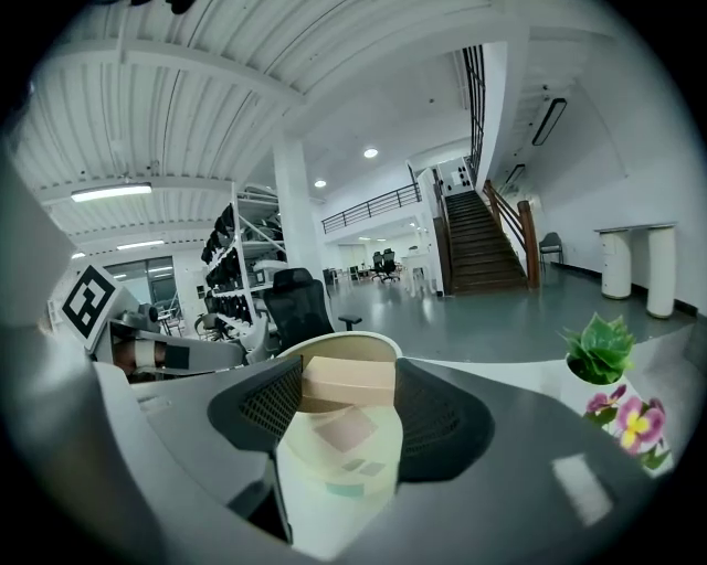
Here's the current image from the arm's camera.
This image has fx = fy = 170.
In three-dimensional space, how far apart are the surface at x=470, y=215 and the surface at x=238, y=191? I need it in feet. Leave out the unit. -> 14.5
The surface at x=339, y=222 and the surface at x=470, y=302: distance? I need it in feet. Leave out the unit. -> 17.7
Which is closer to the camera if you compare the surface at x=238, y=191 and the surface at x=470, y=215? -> surface at x=238, y=191
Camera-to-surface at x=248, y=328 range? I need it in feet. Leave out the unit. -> 4.4
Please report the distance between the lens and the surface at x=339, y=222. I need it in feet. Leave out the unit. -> 20.6
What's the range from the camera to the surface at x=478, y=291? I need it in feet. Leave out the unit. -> 7.2
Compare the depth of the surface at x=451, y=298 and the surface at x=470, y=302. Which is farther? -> surface at x=451, y=298
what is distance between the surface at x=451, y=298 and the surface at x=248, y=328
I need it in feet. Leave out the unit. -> 8.7
